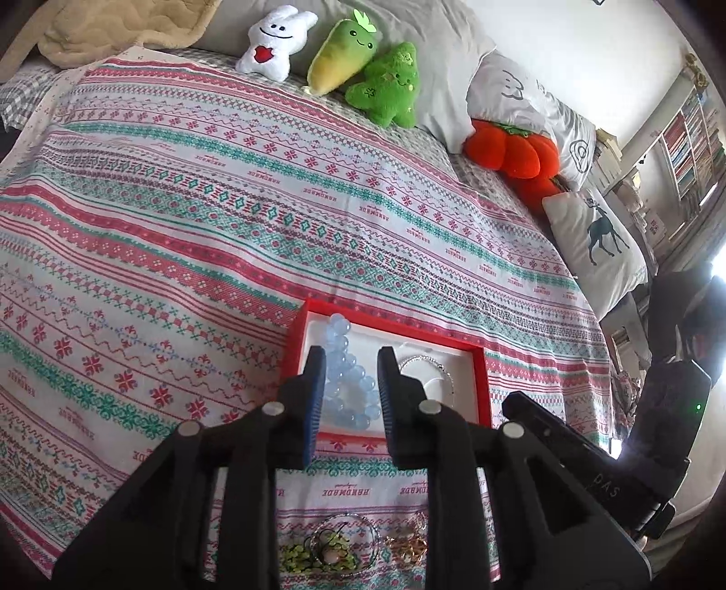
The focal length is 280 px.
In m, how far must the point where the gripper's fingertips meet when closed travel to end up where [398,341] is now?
0.10

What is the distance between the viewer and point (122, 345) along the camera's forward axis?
143 millimetres

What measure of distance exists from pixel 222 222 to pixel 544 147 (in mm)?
860

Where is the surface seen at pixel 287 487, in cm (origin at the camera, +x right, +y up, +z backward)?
(-4.5, -14.3, -15.7)

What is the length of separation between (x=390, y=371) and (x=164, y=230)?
22.5cm

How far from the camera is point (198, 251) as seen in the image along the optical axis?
0.21 metres

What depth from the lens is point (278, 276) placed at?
0.24 meters

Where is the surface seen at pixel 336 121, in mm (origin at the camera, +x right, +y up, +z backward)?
(-21, 243, -364)

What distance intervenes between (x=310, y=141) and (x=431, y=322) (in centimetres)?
27.4

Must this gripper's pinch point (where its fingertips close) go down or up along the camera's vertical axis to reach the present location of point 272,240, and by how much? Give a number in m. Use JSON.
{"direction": "up", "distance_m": 0.077}

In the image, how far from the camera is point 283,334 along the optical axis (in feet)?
0.74

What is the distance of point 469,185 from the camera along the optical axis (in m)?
0.62

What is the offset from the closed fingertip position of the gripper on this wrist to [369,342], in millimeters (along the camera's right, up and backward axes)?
(14, -9, -83)

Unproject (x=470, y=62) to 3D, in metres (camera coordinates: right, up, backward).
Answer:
(0.344, 0.640, -0.555)

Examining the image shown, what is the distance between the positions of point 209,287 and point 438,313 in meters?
0.24

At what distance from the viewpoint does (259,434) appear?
6.7cm

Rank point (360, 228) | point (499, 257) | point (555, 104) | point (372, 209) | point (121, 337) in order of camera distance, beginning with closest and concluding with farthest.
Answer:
point (121, 337)
point (360, 228)
point (372, 209)
point (499, 257)
point (555, 104)

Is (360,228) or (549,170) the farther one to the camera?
(549,170)

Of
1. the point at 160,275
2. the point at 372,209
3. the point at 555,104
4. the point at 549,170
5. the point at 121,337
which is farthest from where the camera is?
the point at 555,104

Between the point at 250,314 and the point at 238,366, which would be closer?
the point at 238,366

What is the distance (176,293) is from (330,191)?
21.5cm

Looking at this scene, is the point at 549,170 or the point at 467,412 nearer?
the point at 467,412

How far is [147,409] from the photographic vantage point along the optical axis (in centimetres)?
13.6

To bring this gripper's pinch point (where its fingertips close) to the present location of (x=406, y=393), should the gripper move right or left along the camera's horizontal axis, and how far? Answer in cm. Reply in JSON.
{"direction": "right", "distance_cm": 1.9}

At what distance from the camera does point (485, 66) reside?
602mm

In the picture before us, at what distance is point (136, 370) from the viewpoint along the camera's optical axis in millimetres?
144

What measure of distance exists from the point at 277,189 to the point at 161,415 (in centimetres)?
25.1
